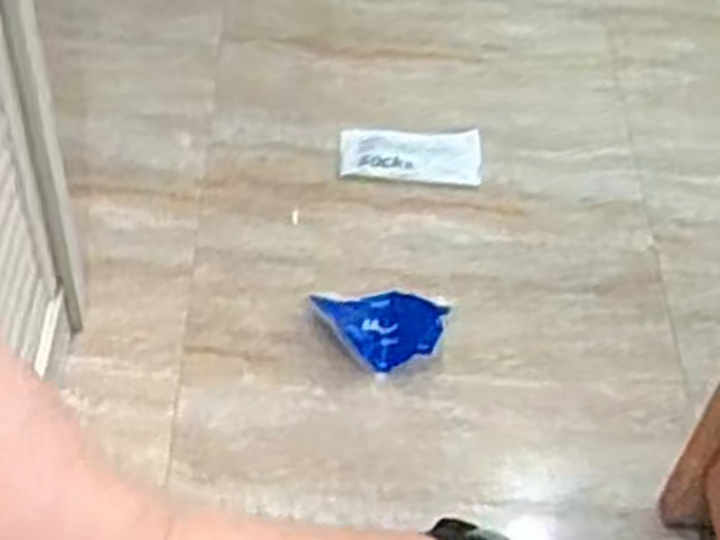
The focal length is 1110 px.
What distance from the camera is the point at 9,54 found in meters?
1.421

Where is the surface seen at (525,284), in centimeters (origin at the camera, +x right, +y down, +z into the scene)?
(28.4, 3.0, 195.8)

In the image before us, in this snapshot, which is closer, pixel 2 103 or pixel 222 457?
pixel 2 103

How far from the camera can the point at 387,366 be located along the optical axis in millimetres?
1802

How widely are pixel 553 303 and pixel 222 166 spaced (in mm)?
688

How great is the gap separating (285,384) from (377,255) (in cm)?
33.4

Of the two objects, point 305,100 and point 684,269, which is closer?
point 684,269

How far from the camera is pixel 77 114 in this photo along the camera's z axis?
7.805 ft

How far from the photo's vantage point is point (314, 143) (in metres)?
2.335

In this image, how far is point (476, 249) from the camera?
2014 millimetres

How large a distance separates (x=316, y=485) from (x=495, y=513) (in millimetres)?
266

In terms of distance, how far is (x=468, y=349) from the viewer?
181.0 cm

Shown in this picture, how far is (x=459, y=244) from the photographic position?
6.617 feet

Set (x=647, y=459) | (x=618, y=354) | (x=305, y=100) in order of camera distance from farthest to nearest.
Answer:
(x=305, y=100) > (x=618, y=354) > (x=647, y=459)

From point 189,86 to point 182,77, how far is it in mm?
56

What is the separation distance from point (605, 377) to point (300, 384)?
18.89 inches

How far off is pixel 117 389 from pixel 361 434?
400 mm

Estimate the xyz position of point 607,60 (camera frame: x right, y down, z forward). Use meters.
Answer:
(0.512, -0.431, 2.432)

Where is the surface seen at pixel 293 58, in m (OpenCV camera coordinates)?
(-0.141, -0.429, 2.345)

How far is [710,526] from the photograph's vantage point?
1.508 m

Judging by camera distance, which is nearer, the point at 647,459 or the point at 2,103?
the point at 2,103

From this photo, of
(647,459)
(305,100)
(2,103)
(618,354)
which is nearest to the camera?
(2,103)

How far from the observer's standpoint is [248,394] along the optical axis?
1.695m
